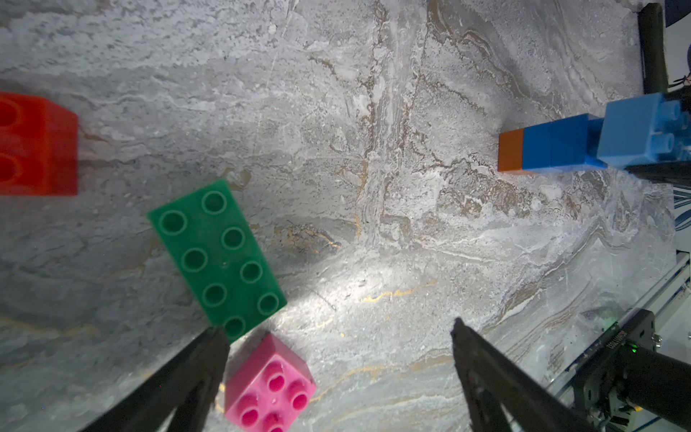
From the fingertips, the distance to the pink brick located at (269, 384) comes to 47 millimetres.
